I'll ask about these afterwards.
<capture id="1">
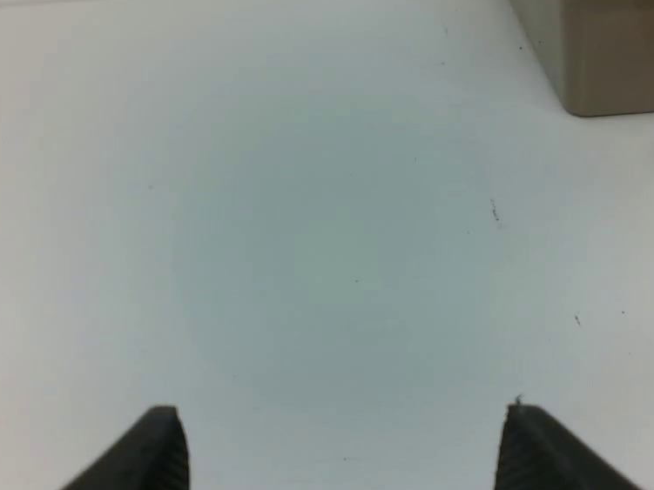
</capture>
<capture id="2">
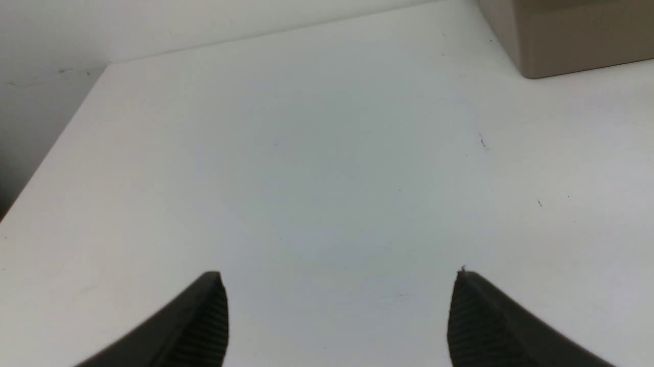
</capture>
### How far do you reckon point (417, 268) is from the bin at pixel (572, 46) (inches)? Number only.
9.0

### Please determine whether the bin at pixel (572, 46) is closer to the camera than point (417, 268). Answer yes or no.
No.

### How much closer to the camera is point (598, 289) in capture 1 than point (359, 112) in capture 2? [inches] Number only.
3.0

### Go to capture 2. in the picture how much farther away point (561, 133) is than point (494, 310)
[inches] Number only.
9.7

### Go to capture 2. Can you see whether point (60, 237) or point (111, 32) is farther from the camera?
point (111, 32)

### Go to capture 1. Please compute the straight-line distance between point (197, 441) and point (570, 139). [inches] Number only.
9.6

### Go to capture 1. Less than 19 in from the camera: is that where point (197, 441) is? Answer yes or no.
Yes.

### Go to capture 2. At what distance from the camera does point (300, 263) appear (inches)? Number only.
11.5

